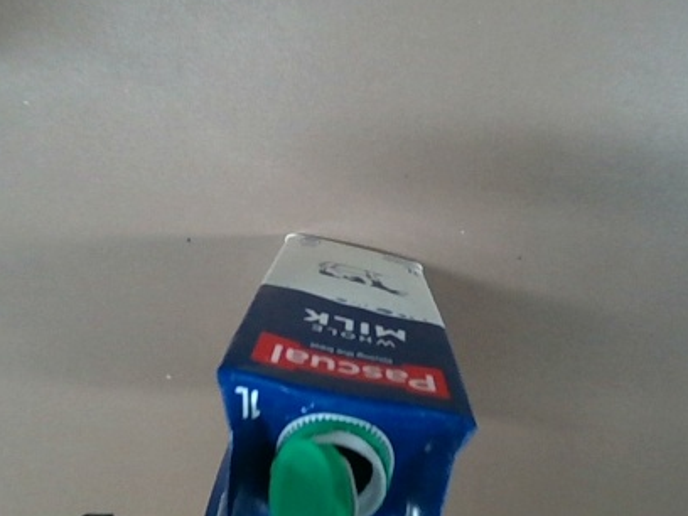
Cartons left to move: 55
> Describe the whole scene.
A blue and white carton of Pascual whole milk stands on a plain greyish-brown surface, seen from above. Its green cap is flipped open, and the label appears upside down. Soft shadows fall on the surface on both sides of the carton.
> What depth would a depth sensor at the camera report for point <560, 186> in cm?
34.4 cm
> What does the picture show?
It shows a one-litre carton with its lid open, viewed from above on a plain surface.
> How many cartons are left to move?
55 cartons
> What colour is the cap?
Green
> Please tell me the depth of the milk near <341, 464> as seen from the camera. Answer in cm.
15.2 cm
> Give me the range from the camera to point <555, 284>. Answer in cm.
35.6 cm
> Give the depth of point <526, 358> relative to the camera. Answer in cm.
36.7 cm
